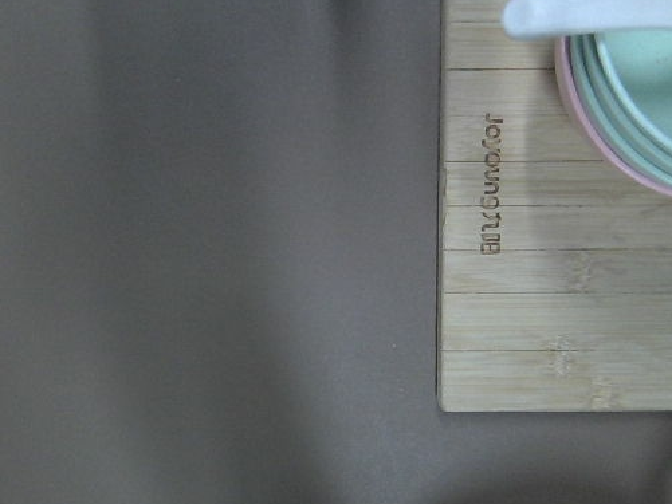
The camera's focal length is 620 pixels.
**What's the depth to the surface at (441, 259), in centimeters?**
32.1 centimeters

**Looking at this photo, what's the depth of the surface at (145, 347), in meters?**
0.340 meters

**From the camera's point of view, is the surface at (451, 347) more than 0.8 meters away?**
Nope

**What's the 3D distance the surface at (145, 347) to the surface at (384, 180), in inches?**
6.3 inches

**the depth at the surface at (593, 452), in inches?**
13.5 inches

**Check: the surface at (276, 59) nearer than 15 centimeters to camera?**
Nope

